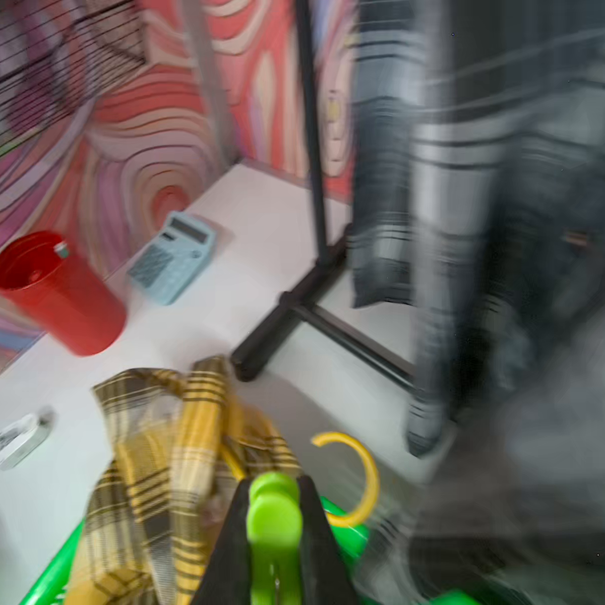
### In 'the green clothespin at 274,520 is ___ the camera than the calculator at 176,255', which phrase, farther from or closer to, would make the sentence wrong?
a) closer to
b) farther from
b

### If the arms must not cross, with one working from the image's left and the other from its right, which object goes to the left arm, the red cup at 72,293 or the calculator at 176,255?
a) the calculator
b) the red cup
b

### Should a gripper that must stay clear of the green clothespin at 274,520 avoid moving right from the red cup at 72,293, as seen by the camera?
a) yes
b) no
a

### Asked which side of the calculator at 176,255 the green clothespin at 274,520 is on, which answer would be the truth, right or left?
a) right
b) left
a

